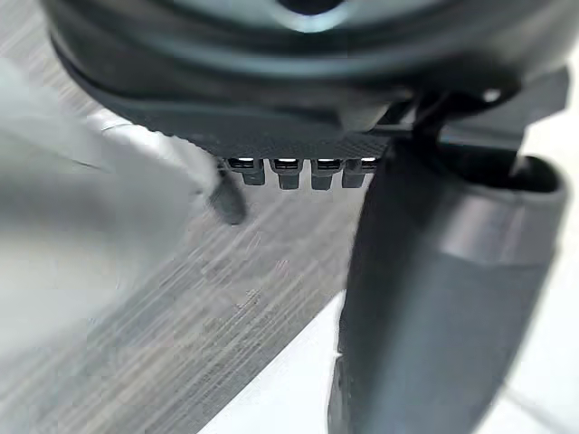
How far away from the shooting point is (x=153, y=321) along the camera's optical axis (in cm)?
60.1

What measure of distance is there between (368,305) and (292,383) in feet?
1.935

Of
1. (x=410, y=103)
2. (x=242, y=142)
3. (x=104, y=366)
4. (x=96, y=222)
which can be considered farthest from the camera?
(x=104, y=366)

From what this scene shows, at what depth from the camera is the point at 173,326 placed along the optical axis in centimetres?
61.3

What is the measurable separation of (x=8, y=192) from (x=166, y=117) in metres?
0.124

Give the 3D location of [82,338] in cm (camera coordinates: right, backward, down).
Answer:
(-46.7, -57.1, 23.1)

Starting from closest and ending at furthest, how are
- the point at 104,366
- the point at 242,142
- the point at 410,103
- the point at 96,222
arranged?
the point at 410,103
the point at 242,142
the point at 96,222
the point at 104,366

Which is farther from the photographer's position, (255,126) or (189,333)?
(189,333)

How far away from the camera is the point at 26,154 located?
13.9 centimetres

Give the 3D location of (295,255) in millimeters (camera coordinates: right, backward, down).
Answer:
(-19, -665, 63)

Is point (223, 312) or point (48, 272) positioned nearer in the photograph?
point (48, 272)

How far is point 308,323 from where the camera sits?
0.697 m

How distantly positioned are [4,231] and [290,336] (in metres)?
0.639

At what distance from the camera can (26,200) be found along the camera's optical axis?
13.1cm

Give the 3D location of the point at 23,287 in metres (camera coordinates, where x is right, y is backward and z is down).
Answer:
(-0.139, -0.133, 0.029)

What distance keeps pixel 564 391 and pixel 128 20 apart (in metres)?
0.424

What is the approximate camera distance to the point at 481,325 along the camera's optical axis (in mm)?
52

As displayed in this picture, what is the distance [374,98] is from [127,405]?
0.817 metres

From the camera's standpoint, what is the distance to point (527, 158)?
54mm

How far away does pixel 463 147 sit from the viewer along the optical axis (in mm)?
52

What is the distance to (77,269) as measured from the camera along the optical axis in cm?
16.5

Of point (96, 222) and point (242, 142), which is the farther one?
point (96, 222)

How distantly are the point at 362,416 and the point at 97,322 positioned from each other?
2.282ft
